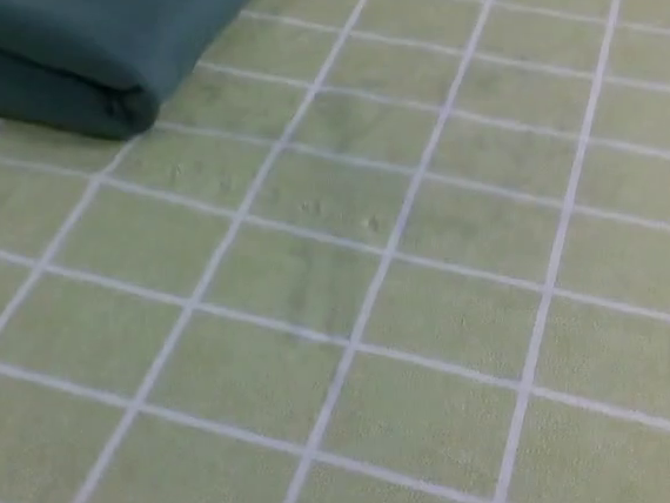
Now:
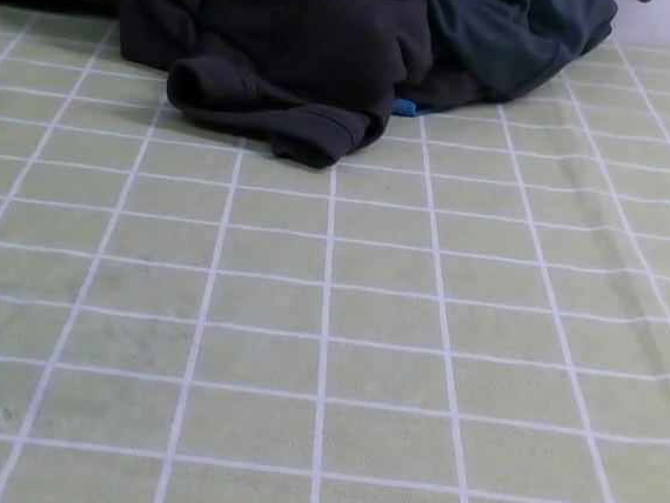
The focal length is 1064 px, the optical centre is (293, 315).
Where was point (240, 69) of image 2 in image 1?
out of view
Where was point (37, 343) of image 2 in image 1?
[404, 149]
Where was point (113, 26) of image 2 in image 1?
out of view
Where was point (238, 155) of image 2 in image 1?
out of view
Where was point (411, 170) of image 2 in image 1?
out of view
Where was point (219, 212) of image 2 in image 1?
[605, 7]
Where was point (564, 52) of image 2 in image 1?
out of view
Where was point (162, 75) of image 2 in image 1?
out of view
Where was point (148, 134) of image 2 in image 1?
out of view
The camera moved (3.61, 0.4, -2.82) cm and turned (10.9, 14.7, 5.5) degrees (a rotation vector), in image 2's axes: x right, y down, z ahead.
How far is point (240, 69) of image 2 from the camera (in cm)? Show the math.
In image 1: out of view, so can't triangulate
Estimated depth ≈ 54.6 cm
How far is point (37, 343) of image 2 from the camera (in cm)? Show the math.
In image 1: (404, 149)
Lens distortion: small
Corrected for the turn = (404, 149) rotated by (-10.9, -14.7, -5.5) degrees = (123, 356)
Shift in x = 123 - 37 = 86 px
Pixels from centre = 123 - 293 = -170 px
Depth = (focal length × move right - pixels from centre × move ahead) / shift = (1064 × 3.61 - (-170) × (-2.82)) / 86 = (3841.04 - 479.4) / 86 = 3361.64 / 86 = 39.1 cm
